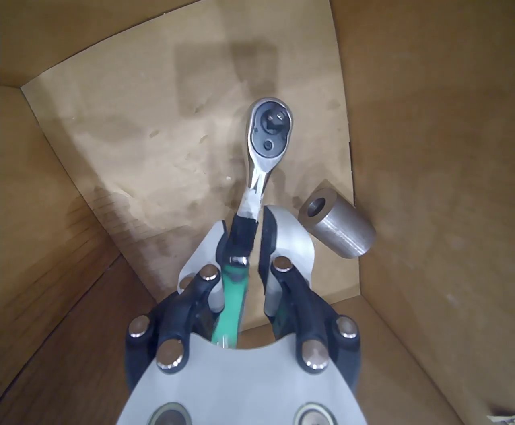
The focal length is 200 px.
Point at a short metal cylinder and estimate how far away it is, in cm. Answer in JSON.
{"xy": [337, 226], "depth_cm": 14.9}
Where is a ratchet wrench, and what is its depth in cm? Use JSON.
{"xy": [269, 133], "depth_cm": 12.3}
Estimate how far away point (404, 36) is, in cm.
8.0
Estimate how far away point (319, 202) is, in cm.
16.6
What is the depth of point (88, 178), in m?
0.154
